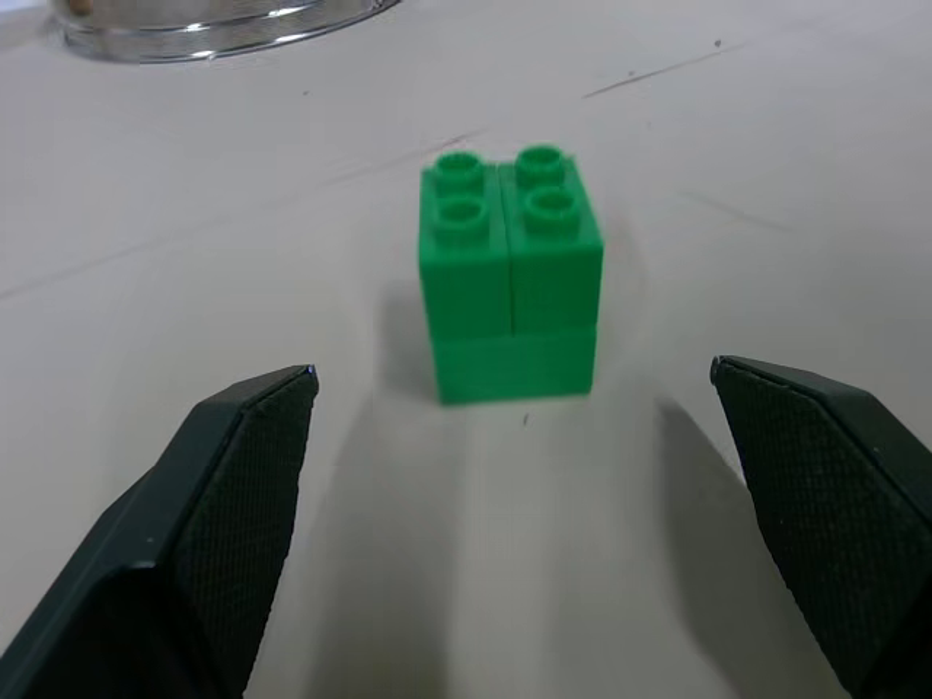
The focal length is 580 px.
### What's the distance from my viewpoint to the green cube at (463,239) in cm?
The camera is 9.4 centimeters from the green cube at (463,239).

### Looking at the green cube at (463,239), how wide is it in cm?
1.4 centimeters or so.

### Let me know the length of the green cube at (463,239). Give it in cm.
That's around 3.6 centimeters.

